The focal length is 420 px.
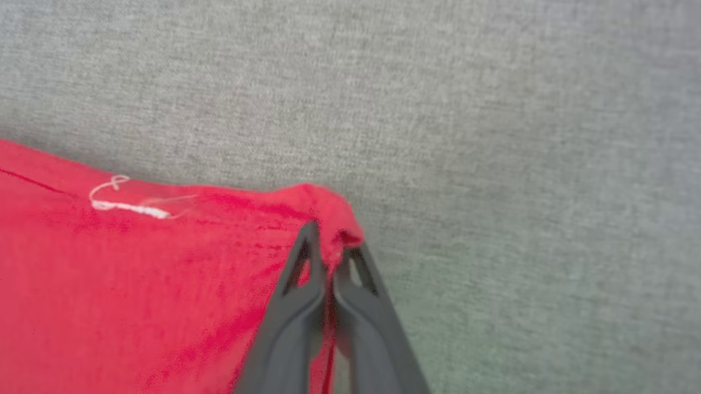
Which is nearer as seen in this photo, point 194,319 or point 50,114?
point 194,319

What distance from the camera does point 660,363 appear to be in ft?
0.38

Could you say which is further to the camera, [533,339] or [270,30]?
[270,30]

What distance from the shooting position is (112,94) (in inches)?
5.54

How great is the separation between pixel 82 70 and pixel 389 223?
0.12 m

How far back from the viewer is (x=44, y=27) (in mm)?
149

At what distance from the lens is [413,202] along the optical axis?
0.411 feet

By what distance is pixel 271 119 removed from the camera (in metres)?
0.13

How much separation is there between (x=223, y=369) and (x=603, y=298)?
0.361ft

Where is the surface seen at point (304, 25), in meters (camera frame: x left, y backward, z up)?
(0.015, -0.138, 0.057)

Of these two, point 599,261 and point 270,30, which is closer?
point 599,261

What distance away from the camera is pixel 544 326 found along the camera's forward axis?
0.386 feet

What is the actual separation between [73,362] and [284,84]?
4.46 inches

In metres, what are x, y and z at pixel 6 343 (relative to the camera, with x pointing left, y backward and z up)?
(0.116, -0.128, -0.049)

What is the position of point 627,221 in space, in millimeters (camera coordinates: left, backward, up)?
(-78, -120, -7)

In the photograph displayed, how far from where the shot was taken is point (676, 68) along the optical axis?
0.415 feet

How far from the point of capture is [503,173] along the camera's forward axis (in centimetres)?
12.5

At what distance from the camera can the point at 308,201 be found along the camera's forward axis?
0.12m

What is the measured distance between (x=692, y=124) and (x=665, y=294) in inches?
1.95

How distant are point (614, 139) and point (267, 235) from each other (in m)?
0.10
